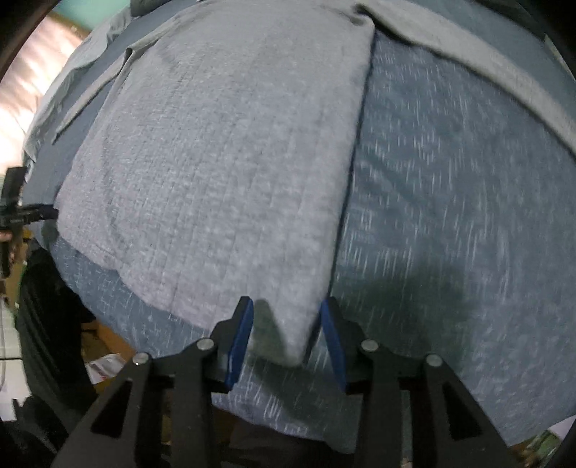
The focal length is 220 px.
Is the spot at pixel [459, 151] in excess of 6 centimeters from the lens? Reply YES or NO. YES
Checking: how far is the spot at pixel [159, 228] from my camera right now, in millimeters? 153 millimeters
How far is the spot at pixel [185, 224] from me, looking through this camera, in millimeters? 147 millimeters
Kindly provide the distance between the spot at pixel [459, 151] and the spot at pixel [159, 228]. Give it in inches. 9.2 inches
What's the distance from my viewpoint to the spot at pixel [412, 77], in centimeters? 13.1 centimeters
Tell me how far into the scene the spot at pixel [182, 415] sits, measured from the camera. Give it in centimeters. 4.6 centimeters
